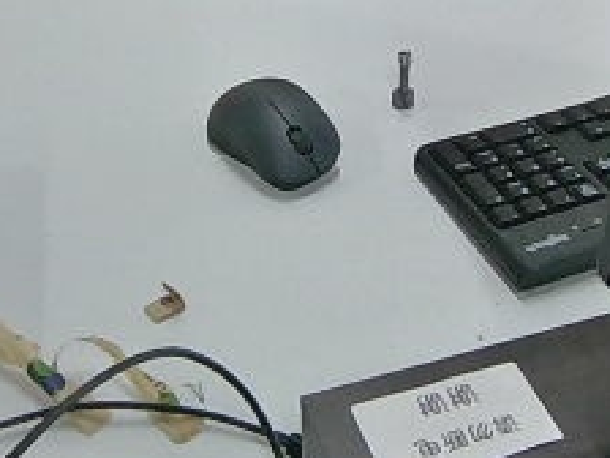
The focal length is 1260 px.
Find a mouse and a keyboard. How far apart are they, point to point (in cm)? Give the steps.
Mouse: pixel (262, 118), depth ≈ 81.1 cm
Keyboard: pixel (524, 184), depth ≈ 77.8 cm
Offset across the image ≈ 17.1 cm
Depth offset = 81.1 - 77.8 = 3.3 cm
Total distance = √(offset across the image² + depth offset²) = √(17.1² + 3.3²) = 17.4 cm
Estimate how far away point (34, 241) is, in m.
0.746
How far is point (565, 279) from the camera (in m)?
0.728
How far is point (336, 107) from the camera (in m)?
0.881
